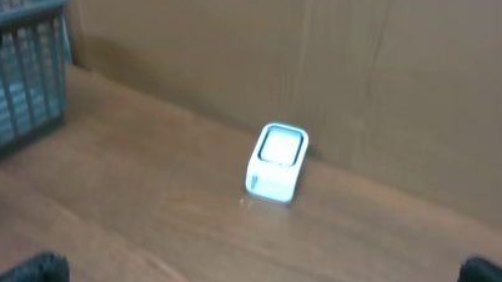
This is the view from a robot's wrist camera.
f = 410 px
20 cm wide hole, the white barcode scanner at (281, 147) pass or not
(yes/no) yes
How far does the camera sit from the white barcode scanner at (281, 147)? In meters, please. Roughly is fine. Estimated at 0.74 m.
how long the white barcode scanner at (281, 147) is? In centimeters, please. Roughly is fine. Maybe 14 cm.
